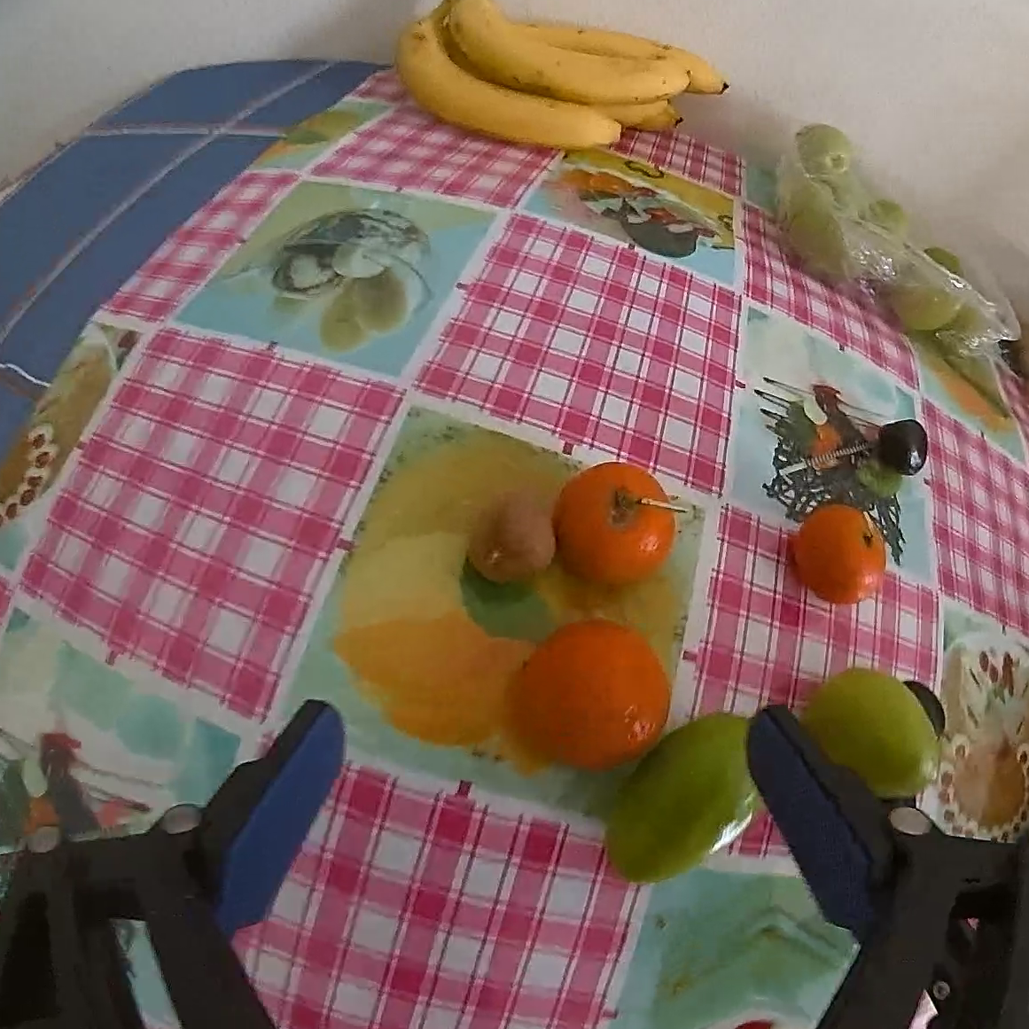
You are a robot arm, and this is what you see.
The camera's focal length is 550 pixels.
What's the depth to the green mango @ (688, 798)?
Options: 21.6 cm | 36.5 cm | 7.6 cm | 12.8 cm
12.8 cm
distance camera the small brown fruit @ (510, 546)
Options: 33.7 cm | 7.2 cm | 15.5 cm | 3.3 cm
15.5 cm
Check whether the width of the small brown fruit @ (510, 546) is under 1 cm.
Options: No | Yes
No
